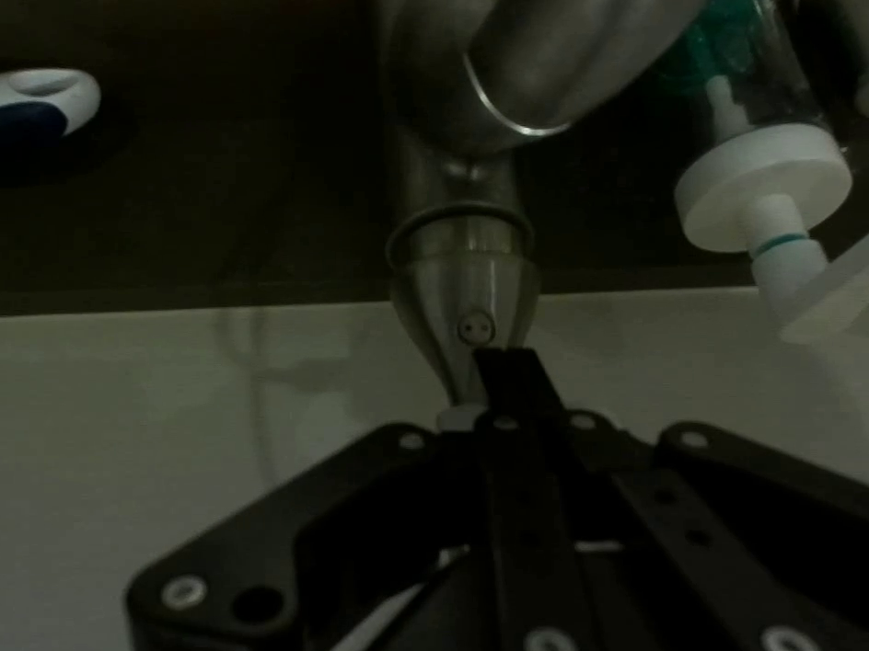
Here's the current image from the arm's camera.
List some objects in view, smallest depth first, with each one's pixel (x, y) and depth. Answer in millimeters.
1. silver metal cylinder: [474, 77], 141 mm
2. metal faucet: [467, 84], 146 mm

